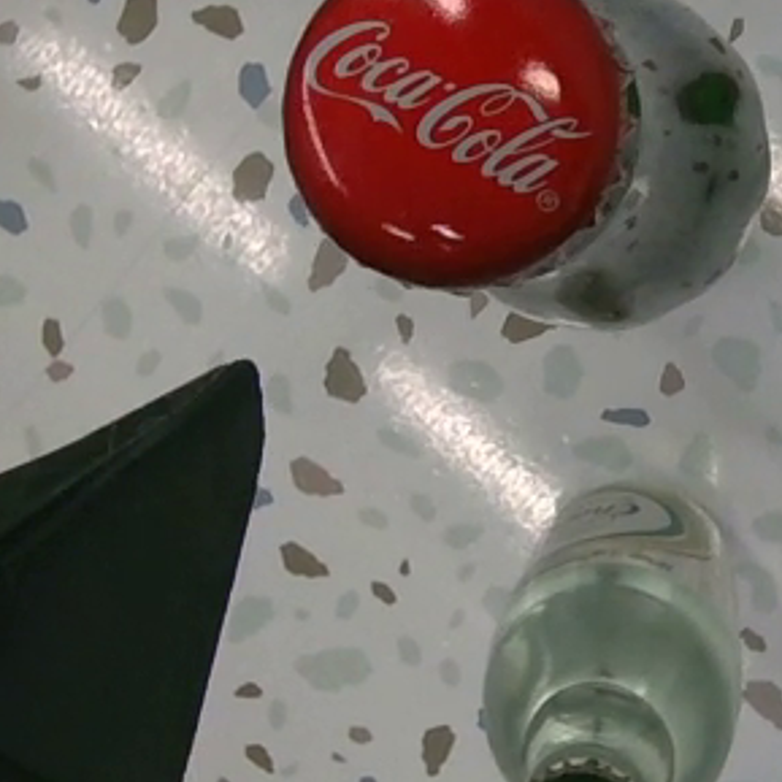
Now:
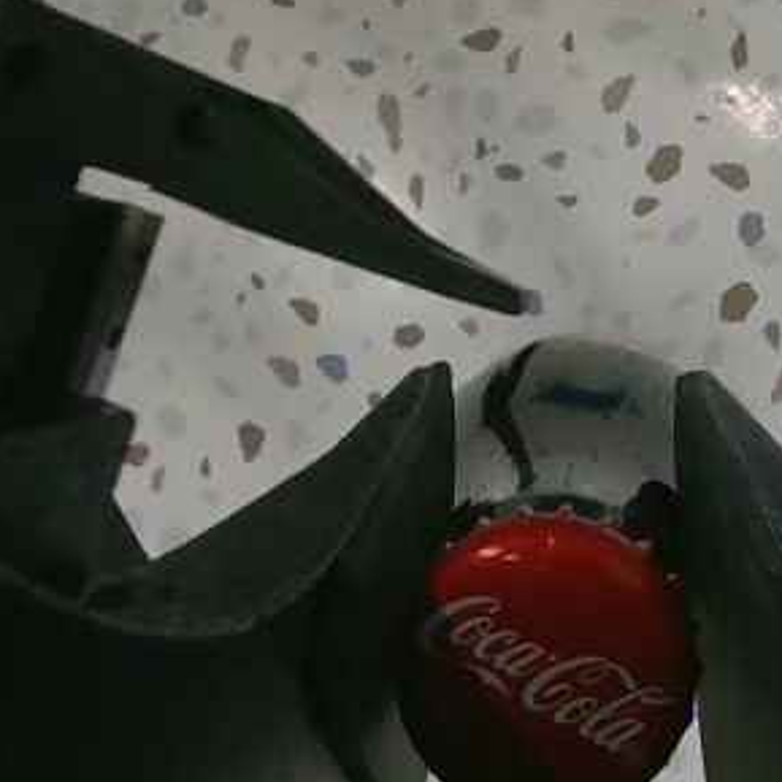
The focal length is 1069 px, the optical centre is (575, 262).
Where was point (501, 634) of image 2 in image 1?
moved
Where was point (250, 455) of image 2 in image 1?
out of view
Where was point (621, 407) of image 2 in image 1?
moved
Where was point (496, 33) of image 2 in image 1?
out of view
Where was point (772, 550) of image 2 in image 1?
on the gripper
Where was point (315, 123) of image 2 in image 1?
out of view
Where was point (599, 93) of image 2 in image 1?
out of view
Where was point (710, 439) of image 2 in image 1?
on the gripper
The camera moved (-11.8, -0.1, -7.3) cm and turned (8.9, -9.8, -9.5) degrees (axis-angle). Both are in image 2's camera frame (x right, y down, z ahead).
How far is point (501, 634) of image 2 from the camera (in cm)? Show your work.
In image 1: it moved, so can't triangulate
Depth ≈ 9.8 cm
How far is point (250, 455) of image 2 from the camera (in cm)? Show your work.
In image 1: out of view, so can't triangulate
Depth ≈ 52.2 cm
